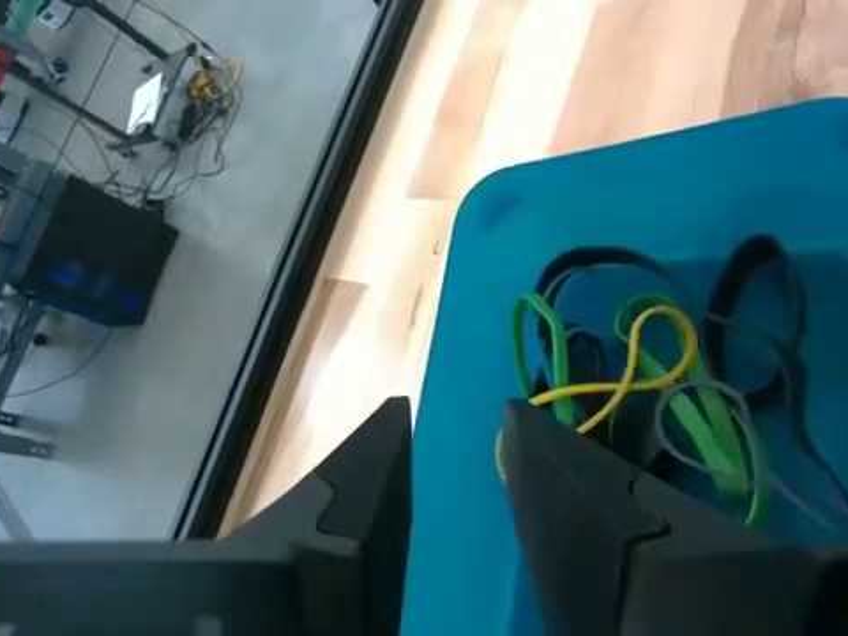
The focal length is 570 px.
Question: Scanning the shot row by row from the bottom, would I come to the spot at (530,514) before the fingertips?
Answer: Yes.

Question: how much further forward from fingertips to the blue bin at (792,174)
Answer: In the gripper's forward direction, the gap from the tips to the blue bin at (792,174) measures 6.5 cm.

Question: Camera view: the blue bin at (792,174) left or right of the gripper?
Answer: For alignment with the blue bin at (792,174), the direction of travel is right.

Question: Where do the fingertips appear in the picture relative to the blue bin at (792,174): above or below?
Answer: The fingertips appear below the blue bin at (792,174) in the picture.

